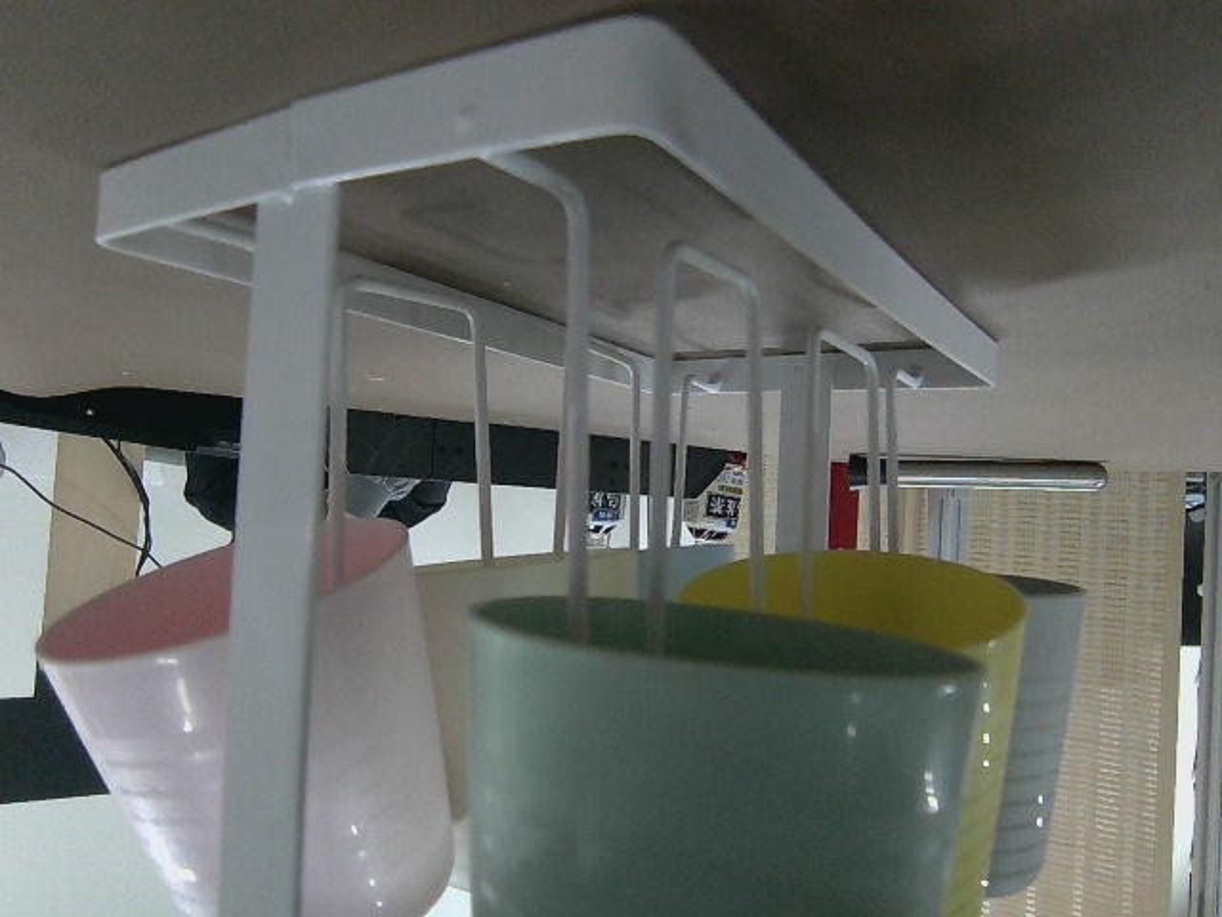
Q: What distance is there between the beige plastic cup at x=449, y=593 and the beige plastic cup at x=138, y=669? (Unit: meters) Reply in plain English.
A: Straight-line distance, the beige plastic cup at x=449, y=593 to the beige plastic cup at x=138, y=669: 0.075 m.
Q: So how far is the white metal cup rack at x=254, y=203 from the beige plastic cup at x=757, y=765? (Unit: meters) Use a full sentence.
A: The distance of the white metal cup rack at x=254, y=203 from the beige plastic cup at x=757, y=765 is about 0.147 m.
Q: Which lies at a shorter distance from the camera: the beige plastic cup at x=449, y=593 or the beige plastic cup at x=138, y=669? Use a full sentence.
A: Out of the beige plastic cup at x=449, y=593 and the beige plastic cup at x=138, y=669, closest to the camera is the beige plastic cup at x=138, y=669.
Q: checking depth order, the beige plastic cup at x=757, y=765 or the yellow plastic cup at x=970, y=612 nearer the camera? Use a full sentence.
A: When the beige plastic cup at x=757, y=765 and the yellow plastic cup at x=970, y=612 are compared by distance to the camera, the closer is the beige plastic cup.
